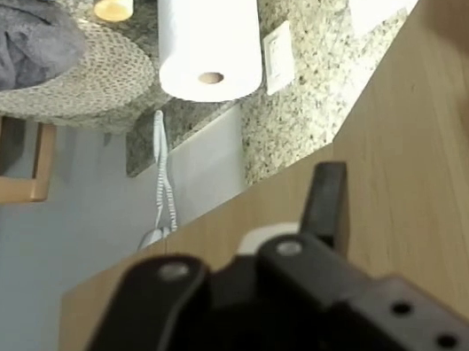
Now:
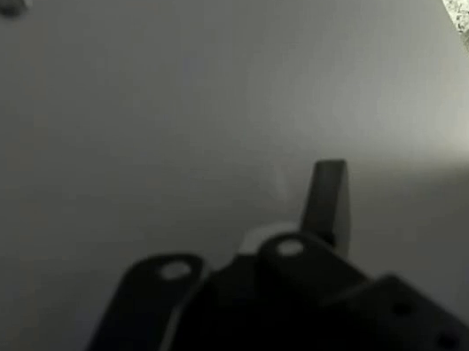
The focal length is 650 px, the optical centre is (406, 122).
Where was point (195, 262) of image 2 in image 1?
on the gripper
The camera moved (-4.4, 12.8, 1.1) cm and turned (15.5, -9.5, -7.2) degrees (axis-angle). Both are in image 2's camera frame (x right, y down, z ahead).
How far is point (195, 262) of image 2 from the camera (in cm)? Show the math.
Same point in image 1: it moves with the camera, so can't triangulate
Estimated depth ≈ 11.0 cm
